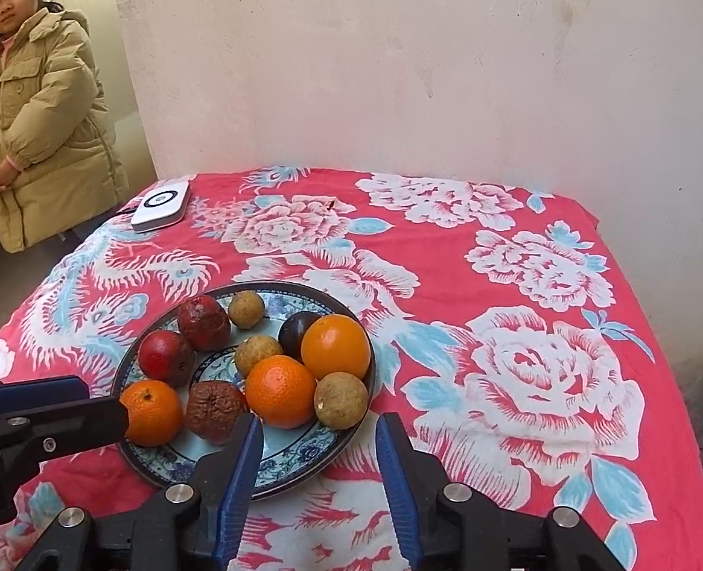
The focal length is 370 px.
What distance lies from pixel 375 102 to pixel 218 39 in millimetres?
199

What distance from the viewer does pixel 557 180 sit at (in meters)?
0.378

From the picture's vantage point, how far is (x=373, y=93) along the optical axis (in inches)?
14.49

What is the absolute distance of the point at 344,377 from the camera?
0.153m

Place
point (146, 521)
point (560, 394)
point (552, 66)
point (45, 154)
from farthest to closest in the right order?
point (45, 154)
point (552, 66)
point (560, 394)
point (146, 521)

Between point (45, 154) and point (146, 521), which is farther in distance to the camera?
point (45, 154)

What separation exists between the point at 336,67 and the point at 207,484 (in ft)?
1.316

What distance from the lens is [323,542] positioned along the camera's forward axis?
126 millimetres

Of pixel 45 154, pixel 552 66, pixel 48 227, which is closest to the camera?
pixel 552 66

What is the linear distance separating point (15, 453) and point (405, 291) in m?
0.235

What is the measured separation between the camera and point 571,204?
1.229 ft

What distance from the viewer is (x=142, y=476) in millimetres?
134

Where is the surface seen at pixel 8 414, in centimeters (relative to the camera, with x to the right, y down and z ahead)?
(-11.2, 3.9, 7.7)

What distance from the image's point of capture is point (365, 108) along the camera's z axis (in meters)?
0.380

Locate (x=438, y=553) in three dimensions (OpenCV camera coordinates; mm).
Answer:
(19, 54, 60)

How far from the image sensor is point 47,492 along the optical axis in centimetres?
12.9

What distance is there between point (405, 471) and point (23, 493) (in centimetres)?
21.8

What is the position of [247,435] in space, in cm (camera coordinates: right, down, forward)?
(-3.0, 4.4, 9.9)

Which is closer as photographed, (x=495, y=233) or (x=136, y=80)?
(x=495, y=233)

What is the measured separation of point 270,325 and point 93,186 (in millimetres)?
720

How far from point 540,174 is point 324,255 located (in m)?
0.280

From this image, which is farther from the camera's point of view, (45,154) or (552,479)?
(45,154)

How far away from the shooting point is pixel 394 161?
1.352 feet
